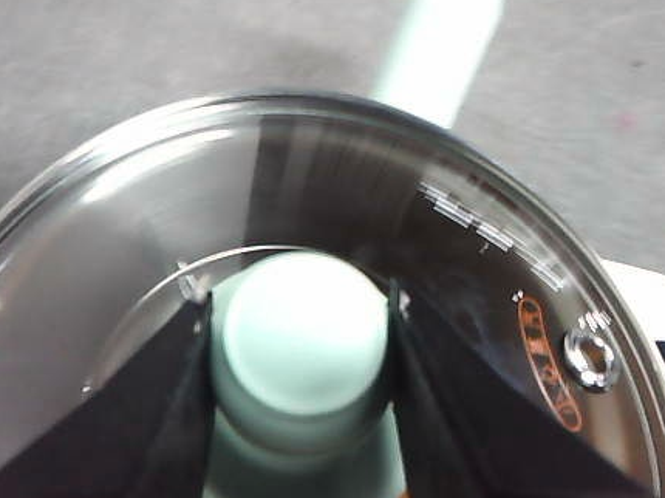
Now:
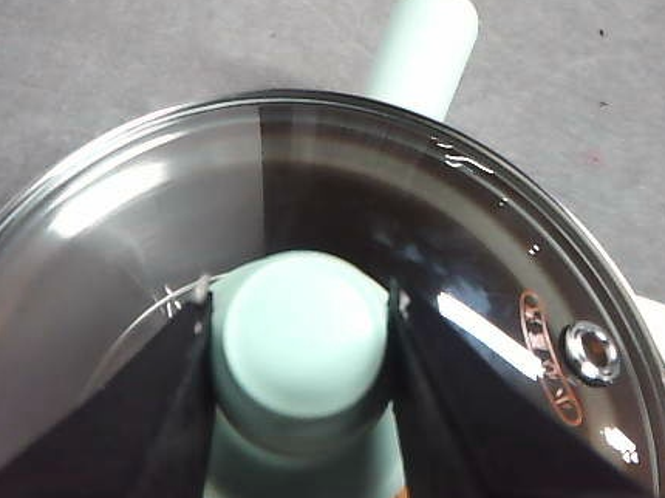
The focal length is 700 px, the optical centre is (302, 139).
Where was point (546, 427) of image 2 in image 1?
on the gripper
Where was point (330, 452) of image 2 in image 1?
moved
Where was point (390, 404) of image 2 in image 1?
moved
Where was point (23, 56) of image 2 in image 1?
[48, 33]
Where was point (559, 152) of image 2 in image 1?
[588, 117]
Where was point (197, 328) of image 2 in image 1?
on the gripper
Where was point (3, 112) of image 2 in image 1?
[29, 89]
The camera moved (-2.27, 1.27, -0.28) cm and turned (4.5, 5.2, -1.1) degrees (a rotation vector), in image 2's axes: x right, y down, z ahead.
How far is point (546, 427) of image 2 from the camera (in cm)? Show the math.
In image 1: it moves with the camera, so can't triangulate
Depth ≈ 7.8 cm
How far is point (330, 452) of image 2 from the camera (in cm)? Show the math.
In image 1: it moved, so can't triangulate
Depth ≈ 11.0 cm
